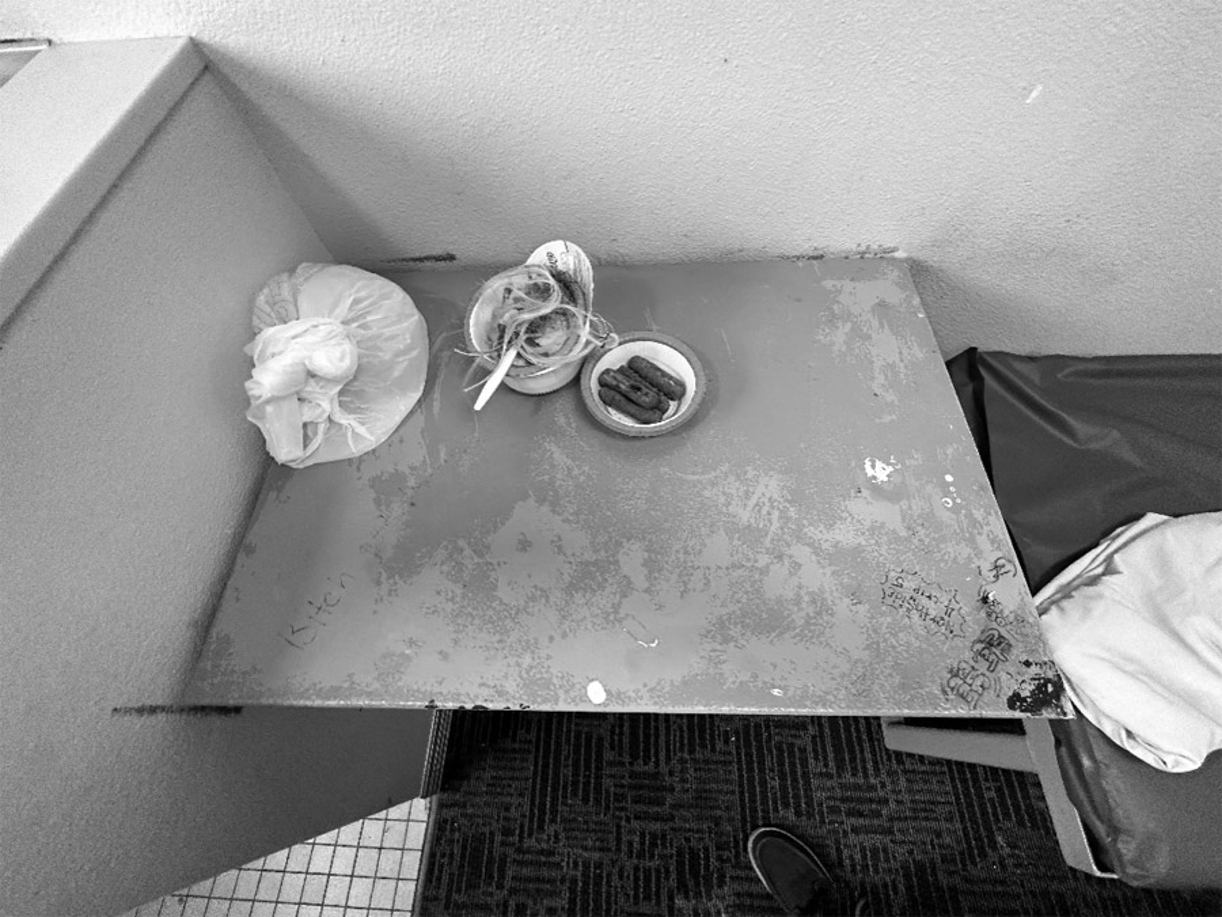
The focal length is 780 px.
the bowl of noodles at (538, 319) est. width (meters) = 0.147
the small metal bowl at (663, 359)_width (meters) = 0.146
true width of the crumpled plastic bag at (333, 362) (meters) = 0.202
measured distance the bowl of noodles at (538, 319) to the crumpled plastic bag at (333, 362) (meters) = 0.234
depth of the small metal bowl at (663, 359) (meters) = 0.938
